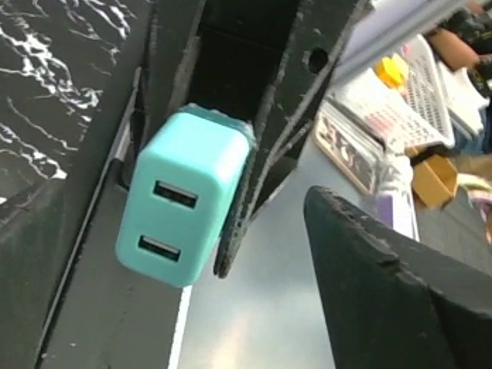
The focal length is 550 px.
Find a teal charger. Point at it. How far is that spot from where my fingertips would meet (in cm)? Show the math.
Where the fingertips would meet: at (184, 195), depth ≈ 14.9 cm
Teal charger: at (187, 171), depth ≈ 14.6 cm
Forward = object depth - fingertip depth = 14.6 - 14.9 = -0.3 cm
Right of the fingertips ≈ 0.1 cm
Down from the fingertips ≈ -0.7 cm
Distance = √(forward² + right² + down²) = √((-0.3)² + 0.1² + (-0.7)²) = 0.8 cm
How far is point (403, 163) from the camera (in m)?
0.979
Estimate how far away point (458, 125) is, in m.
1.382
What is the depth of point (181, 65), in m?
0.193
